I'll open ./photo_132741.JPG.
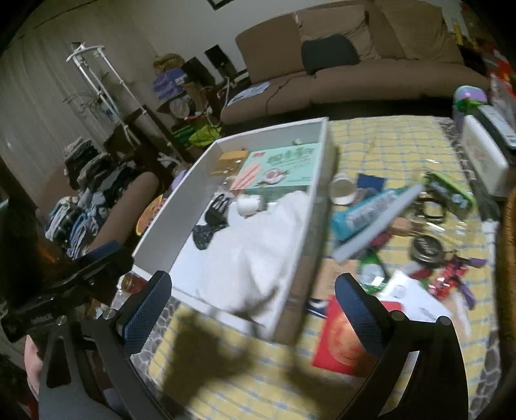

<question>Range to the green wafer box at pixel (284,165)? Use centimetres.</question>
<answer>Maybe 39.9 centimeters.</answer>
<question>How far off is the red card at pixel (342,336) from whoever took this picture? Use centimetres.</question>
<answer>It's about 18.8 centimeters away.</answer>
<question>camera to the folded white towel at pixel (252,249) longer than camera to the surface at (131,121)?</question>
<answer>no</answer>
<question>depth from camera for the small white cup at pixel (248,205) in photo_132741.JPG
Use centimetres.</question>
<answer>It's about 39.1 centimeters away.</answer>
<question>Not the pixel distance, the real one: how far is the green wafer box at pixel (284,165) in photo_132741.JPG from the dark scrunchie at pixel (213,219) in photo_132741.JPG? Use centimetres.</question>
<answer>The distance is about 18.9 centimeters.</answer>
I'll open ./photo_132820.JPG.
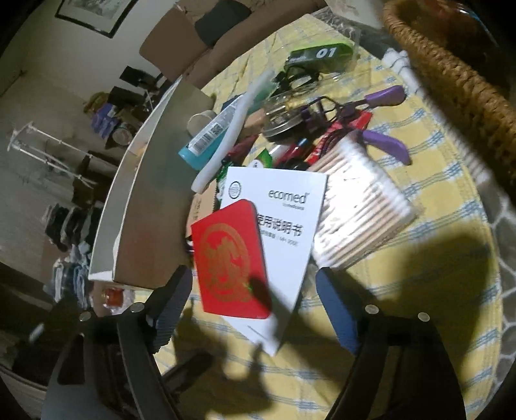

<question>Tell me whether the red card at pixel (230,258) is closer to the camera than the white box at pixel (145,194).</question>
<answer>yes</answer>
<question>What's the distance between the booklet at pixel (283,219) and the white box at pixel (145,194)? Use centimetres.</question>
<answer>Straight line: 17.5 centimeters.</answer>
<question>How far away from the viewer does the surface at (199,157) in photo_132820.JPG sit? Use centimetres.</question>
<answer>Roughly 24.5 centimeters.</answer>
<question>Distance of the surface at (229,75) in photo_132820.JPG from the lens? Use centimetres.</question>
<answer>Approximately 40.8 centimeters.</answer>
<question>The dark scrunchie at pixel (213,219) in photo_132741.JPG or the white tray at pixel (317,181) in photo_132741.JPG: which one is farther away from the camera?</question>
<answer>Probably the dark scrunchie.</answer>
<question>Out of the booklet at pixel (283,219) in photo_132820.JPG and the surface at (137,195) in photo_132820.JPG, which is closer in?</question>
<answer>The booklet at pixel (283,219) in photo_132820.JPG is nearer the lens.</answer>
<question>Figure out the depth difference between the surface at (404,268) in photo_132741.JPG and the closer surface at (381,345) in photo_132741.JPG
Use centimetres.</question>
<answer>The surface at (404,268) in photo_132741.JPG sits 14.5 centimeters further back.</answer>
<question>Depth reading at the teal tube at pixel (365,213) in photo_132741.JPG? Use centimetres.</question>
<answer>25.3 centimeters or so.</answer>
